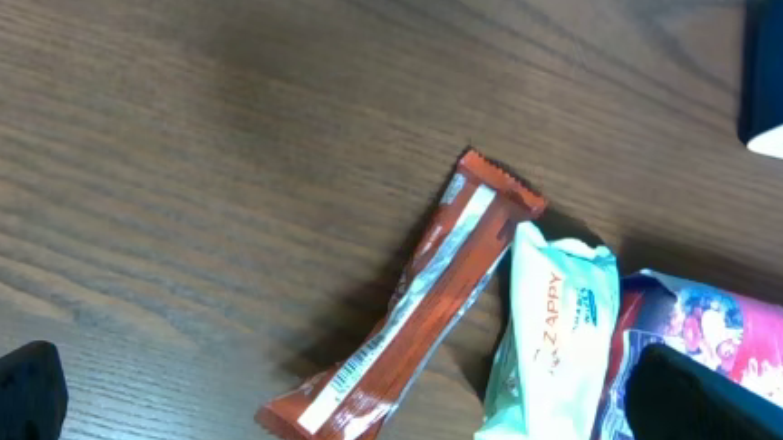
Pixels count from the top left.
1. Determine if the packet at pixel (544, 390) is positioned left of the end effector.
No.
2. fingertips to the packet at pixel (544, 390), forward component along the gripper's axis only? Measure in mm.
Roughly 122 millimeters.
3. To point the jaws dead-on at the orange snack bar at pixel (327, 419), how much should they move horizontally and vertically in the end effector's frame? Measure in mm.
Left by 7 millimeters, down by 137 millimeters.
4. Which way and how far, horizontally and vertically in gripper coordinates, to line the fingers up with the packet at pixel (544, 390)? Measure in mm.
Right by 90 millimeters, down by 133 millimeters.
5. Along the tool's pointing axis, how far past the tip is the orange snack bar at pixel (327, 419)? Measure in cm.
About 10.9 centimeters.
